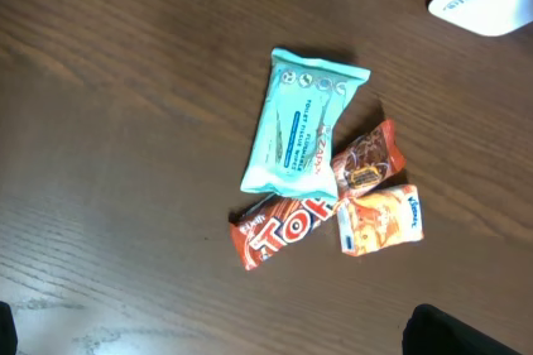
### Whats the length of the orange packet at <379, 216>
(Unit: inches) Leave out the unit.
2.9

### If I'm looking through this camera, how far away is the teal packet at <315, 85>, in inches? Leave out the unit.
13.6

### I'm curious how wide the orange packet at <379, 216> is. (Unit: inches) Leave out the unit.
2.0

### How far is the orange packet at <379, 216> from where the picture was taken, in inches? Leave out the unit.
14.6

